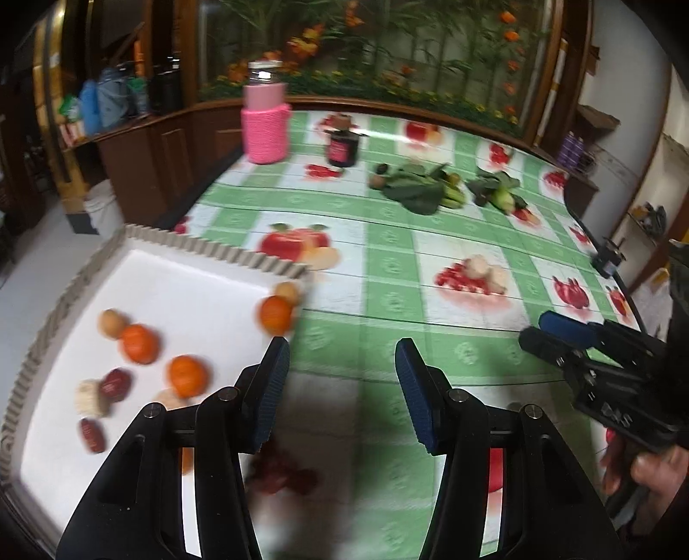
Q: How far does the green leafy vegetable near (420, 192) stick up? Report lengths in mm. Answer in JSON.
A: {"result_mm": 39}
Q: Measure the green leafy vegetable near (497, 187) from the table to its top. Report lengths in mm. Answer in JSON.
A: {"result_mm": 44}
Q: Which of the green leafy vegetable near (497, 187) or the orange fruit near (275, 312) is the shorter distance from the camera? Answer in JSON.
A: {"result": "orange fruit"}
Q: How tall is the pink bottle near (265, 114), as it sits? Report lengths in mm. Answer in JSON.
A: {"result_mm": 174}
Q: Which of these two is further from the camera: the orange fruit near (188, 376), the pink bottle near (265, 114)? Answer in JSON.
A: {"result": "pink bottle"}
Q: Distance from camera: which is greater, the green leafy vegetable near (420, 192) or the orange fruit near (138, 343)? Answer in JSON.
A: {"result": "green leafy vegetable"}
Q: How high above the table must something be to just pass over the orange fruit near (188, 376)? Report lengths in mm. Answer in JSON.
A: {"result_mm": 32}
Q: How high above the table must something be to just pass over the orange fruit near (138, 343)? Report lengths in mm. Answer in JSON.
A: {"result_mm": 38}
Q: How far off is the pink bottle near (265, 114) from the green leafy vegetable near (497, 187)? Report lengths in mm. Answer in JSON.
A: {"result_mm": 415}
